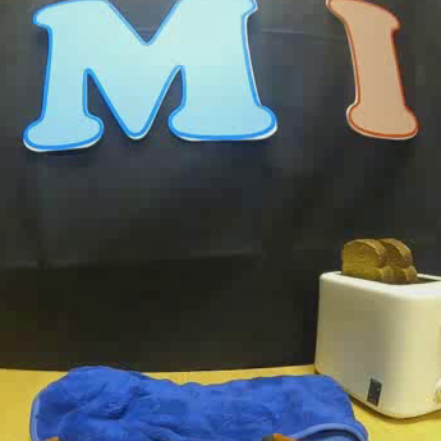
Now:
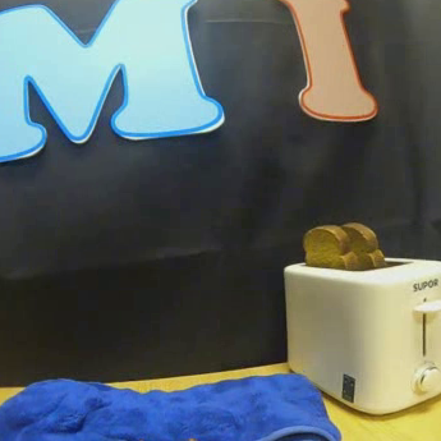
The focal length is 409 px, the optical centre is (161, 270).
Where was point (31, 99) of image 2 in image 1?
[90, 91]
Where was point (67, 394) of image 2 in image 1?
[109, 381]
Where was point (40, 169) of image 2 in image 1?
[93, 161]
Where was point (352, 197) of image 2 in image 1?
[386, 212]
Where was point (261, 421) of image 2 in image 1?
[297, 416]
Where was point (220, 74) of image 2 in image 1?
[274, 83]
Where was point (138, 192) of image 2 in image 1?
[188, 192]
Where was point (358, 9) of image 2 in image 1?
[408, 29]
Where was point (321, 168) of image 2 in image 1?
[360, 182]
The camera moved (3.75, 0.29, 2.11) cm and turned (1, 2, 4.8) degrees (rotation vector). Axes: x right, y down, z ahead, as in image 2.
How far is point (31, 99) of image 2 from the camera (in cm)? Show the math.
Same point in image 1: (90, 91)
Lens distortion: too large to triangulate
Depth ≈ 50.7 cm
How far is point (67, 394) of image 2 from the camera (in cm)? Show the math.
Same point in image 1: (109, 381)
Lens distortion: too large to triangulate
Depth ≈ 38.5 cm
